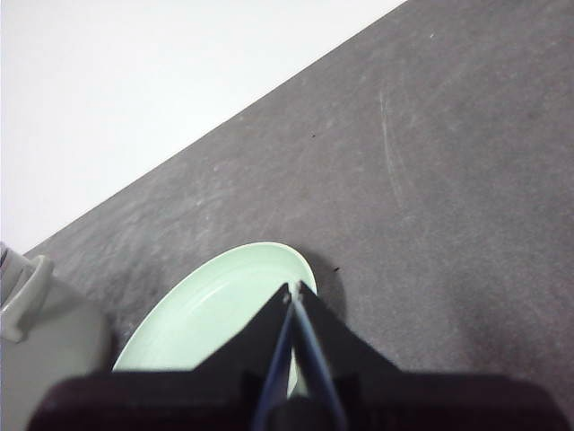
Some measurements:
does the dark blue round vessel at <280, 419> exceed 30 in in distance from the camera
I don't see a dark blue round vessel.
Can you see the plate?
Yes.
